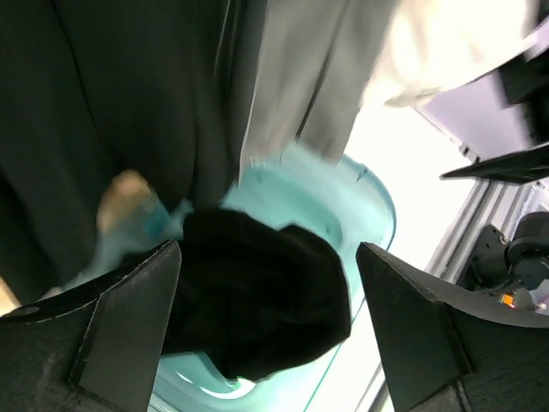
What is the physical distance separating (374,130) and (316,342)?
0.446m

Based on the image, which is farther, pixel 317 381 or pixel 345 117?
pixel 317 381

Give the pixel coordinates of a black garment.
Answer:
(258,293)

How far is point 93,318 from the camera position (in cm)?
7.8

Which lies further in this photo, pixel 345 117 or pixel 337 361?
pixel 337 361

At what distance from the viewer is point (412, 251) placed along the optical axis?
533 millimetres

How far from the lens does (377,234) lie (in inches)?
17.23

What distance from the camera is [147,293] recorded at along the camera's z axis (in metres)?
0.111

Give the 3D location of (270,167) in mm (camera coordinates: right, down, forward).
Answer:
(-8, -65, 524)

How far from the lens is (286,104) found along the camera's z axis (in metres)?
0.283

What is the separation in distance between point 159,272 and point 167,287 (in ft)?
0.036

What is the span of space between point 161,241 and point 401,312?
0.331m

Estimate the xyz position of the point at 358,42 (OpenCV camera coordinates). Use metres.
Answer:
(0.060, -0.120, 0.240)

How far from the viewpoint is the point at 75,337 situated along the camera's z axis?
0.071 meters

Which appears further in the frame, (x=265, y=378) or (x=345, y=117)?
(x=265, y=378)

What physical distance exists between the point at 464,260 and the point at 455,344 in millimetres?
555

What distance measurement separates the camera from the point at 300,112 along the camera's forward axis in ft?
0.980

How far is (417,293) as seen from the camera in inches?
3.64
